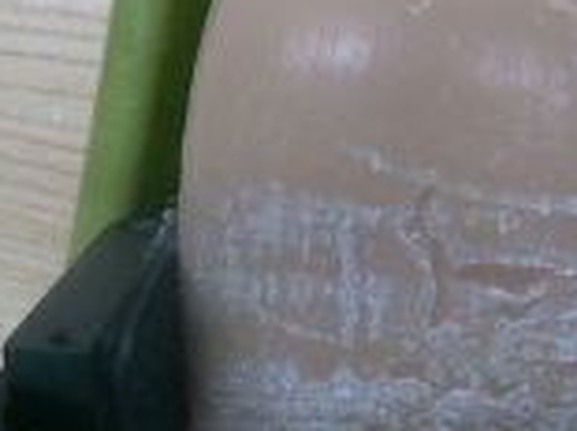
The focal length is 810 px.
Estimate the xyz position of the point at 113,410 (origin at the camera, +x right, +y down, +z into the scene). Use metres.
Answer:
(-0.014, 0.016, 0.068)

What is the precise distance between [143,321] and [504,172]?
0.113ft

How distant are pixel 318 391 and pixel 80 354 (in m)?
0.02

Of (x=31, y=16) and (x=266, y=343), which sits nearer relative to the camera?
(x=266, y=343)

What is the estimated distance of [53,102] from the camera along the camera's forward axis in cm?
12.9

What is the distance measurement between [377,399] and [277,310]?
12 millimetres

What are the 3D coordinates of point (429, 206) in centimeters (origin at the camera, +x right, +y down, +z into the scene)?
(1.2, -0.1, 6.8)

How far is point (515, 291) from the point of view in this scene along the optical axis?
2.72 inches

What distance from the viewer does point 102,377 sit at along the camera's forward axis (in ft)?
0.22

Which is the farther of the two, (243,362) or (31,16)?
(31,16)

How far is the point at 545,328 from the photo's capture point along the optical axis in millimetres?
70

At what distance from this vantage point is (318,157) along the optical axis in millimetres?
68

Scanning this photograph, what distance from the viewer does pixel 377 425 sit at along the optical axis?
7.3 cm

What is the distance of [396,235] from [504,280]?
10 mm

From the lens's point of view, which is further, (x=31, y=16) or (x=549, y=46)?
(x=31, y=16)

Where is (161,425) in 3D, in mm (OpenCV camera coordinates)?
(-12, 20, 79)

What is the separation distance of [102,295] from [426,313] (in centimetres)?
2.9

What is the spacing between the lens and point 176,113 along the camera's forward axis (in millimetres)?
90

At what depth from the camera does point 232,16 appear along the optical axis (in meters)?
0.08

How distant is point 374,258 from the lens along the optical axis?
7.0 centimetres

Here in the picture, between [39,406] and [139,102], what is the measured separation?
33 mm
